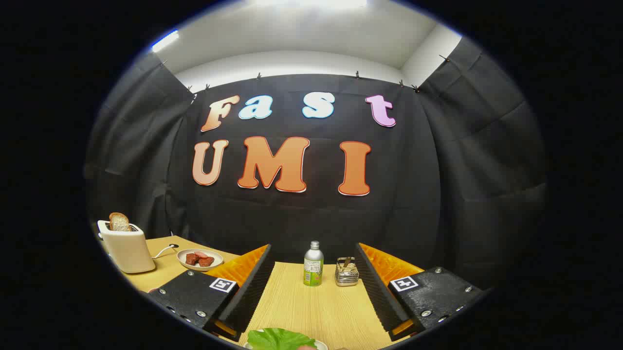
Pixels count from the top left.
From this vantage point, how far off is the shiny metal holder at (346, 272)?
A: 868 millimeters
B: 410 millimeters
B
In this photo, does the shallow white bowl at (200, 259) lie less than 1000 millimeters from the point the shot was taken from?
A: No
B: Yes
B
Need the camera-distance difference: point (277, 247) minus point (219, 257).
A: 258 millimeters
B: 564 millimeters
A
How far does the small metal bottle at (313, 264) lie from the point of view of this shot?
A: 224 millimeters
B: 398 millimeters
B
